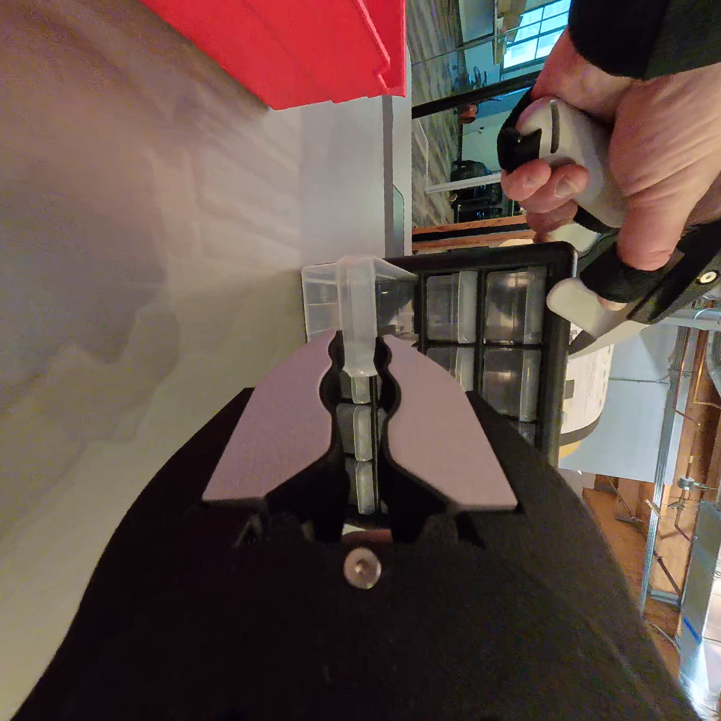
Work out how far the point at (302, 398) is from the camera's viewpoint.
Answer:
0.09 metres
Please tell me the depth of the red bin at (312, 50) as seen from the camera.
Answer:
0.17 metres
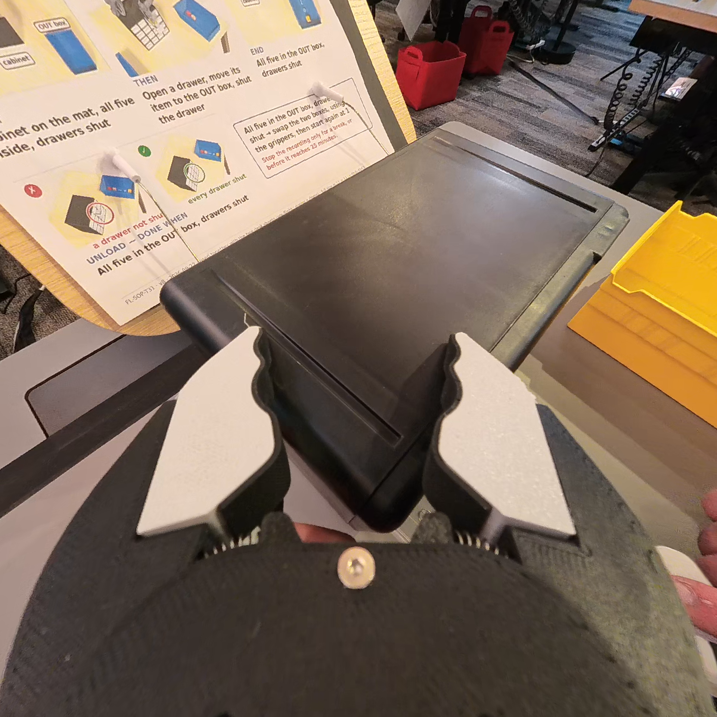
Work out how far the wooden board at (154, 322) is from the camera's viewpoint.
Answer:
0.20 metres
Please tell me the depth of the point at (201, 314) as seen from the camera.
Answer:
0.15 metres
